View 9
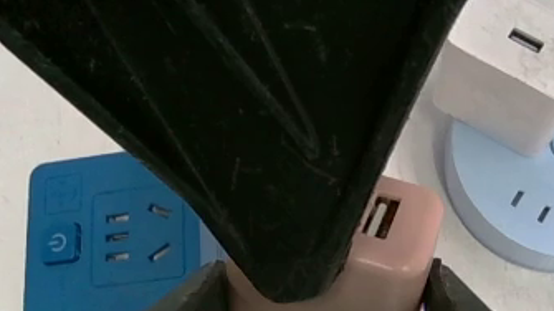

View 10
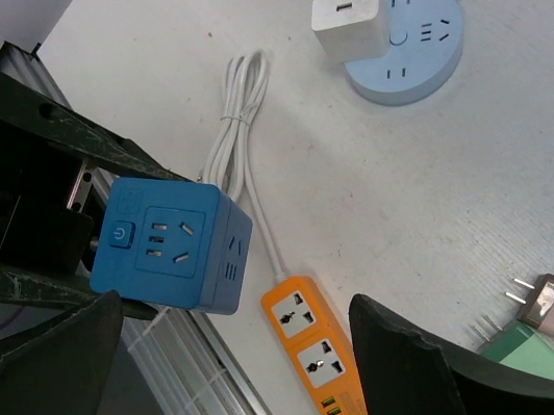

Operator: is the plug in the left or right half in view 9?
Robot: right
